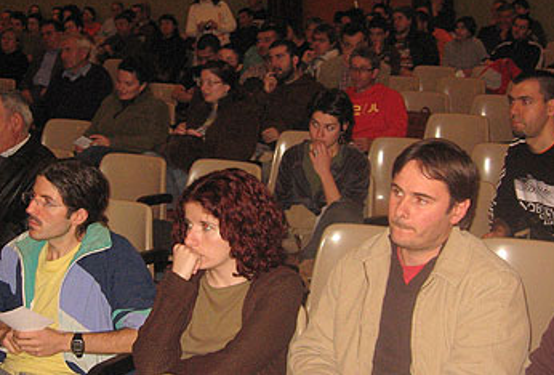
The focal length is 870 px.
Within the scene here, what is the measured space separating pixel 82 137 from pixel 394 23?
4744mm

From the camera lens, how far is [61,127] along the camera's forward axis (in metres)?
5.94

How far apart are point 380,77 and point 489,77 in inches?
53.4

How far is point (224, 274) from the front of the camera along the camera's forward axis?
2.52 metres

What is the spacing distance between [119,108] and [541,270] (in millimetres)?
3593

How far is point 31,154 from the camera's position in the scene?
12.7 ft

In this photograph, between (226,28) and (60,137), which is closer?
(60,137)

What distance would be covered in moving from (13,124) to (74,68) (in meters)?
3.00

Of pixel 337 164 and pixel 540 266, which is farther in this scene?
pixel 337 164

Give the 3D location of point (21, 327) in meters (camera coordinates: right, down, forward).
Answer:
(-0.78, 0.43, 2.63)

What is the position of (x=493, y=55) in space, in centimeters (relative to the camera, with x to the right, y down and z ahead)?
(217, -132, 870)

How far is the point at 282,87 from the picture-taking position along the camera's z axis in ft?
19.6

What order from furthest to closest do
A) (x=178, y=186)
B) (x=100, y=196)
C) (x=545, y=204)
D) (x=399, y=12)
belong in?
(x=399, y=12) → (x=178, y=186) → (x=545, y=204) → (x=100, y=196)

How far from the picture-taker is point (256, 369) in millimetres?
2394

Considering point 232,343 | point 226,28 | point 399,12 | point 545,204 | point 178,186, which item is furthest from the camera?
point 226,28

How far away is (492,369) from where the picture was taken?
217cm

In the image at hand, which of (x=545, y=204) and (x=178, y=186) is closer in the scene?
(x=545, y=204)

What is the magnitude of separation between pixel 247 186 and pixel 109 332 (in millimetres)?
652

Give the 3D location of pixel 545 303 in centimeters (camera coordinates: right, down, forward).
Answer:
(84, 36, 275)

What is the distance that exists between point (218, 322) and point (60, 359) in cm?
60

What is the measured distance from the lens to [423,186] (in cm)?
227

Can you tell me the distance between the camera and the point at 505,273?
7.31ft

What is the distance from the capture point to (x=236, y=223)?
2447 millimetres
